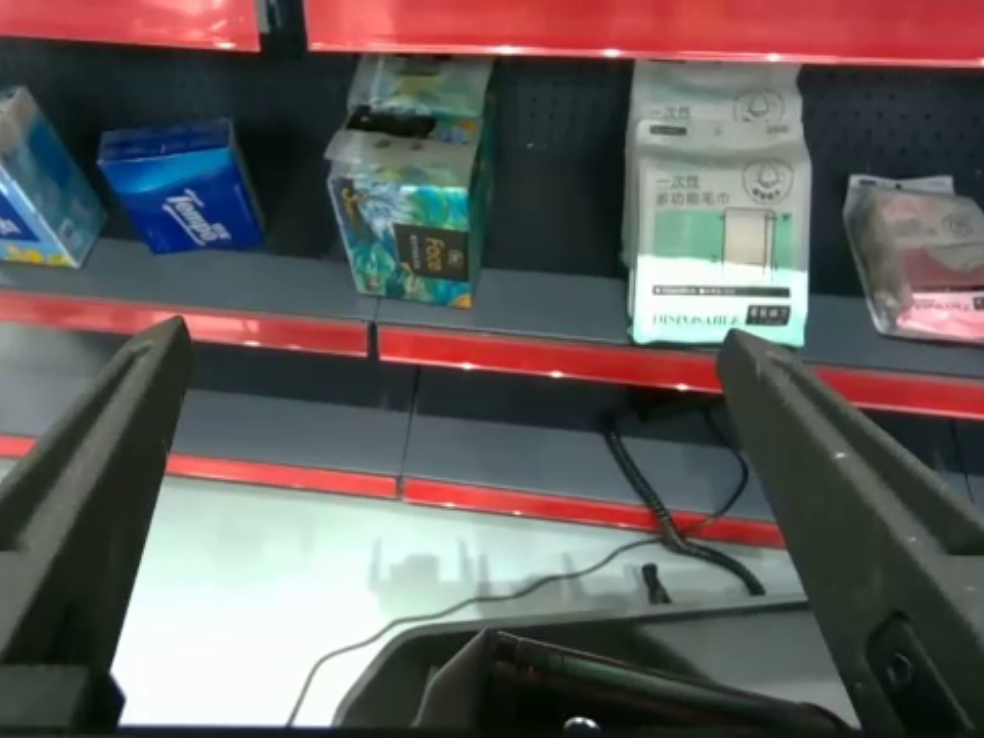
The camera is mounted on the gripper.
* **width of the box seen at column 171, row 165 in scene:** 0.146 m
* **camera range to the box seen at column 171, row 165:** 0.709 m
